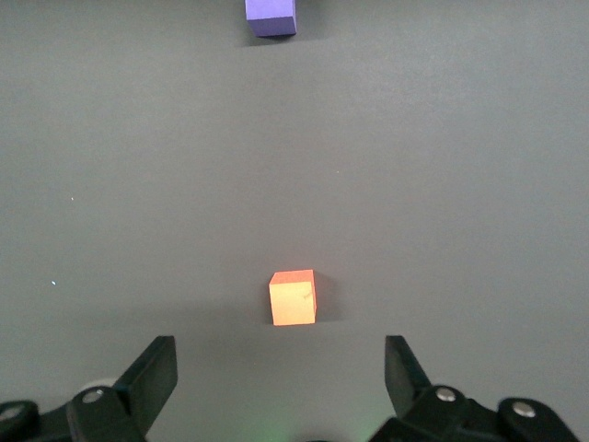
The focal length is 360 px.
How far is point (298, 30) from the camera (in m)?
0.512
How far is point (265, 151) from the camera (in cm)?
54.0
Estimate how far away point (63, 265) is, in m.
0.597
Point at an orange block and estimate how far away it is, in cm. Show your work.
Pixel: (292, 296)
Edge pixels: (290, 270), (295, 325)
Span in the image = sqrt((295 - 290)^2 + (325 - 270)^2) = 55 px
True span ≈ 8.2 cm
Depth = focal length * true span / span in the image = 360 * 8.2 / 55 = 53.7 cm
